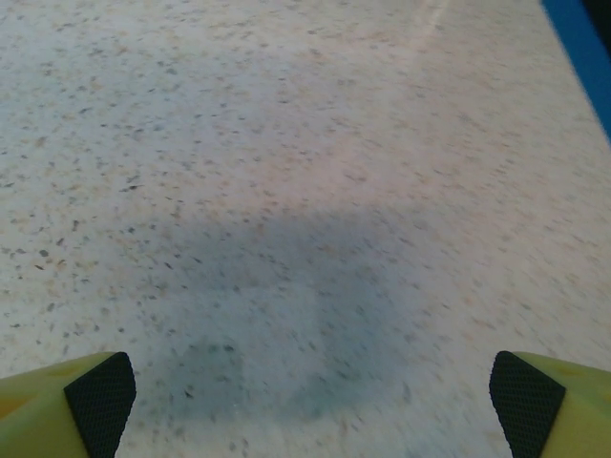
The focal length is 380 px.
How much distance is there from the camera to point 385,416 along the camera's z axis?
0.158 meters

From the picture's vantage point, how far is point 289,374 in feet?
0.507

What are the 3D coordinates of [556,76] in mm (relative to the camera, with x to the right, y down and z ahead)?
(187, -117, 278)

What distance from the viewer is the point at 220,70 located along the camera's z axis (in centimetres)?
20.1

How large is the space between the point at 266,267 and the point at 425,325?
8.0cm

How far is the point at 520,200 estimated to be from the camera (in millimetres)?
223

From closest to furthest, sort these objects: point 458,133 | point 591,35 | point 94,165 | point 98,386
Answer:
1. point 98,386
2. point 94,165
3. point 458,133
4. point 591,35

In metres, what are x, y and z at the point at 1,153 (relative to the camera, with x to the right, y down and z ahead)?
(-0.129, -0.034, 0.156)

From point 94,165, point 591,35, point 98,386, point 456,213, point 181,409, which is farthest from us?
point 591,35

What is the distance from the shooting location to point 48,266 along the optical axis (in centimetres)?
14.6

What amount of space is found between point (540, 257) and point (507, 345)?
0.060 m

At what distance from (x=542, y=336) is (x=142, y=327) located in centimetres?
19.4

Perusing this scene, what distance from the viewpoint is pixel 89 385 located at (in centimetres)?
7.6

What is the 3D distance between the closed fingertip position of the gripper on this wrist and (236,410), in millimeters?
69

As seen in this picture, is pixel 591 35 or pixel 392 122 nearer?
pixel 392 122

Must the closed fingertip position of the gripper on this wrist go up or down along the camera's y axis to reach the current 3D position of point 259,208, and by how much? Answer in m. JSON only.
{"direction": "up", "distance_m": 0.046}

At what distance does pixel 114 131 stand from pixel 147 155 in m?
0.019

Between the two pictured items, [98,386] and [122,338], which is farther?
[122,338]

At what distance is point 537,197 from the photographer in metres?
0.228

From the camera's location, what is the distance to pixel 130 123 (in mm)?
176

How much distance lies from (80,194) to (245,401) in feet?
0.365

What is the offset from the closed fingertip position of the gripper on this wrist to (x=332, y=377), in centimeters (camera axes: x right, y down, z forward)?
(1.0, 2.7, 6.6)

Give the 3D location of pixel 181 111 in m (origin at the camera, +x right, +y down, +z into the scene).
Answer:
(-0.062, -0.061, 0.186)

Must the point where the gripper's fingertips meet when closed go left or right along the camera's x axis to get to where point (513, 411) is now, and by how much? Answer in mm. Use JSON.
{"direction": "right", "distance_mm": 45}

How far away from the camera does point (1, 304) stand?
13.7cm

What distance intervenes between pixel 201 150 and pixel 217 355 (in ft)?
0.314
